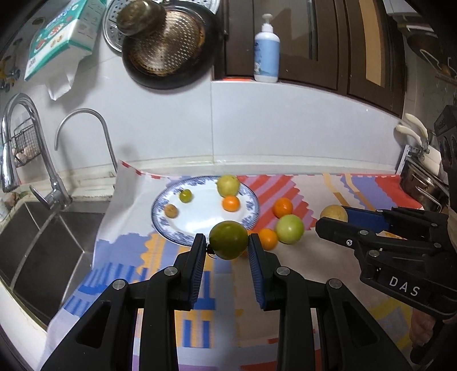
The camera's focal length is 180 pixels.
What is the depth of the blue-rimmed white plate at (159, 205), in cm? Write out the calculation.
Physical span ≈ 22.1 cm
Edges: (151, 222), (254, 192)
Span in the image = √((254 - 151)² + (222 - 192)²) = 107 px
Depth = focal length × physical span / span in the image = 180 × 22.1 / 107 = 37.2 cm
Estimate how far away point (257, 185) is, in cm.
42.9
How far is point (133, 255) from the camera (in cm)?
25.7
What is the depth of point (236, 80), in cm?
33.2
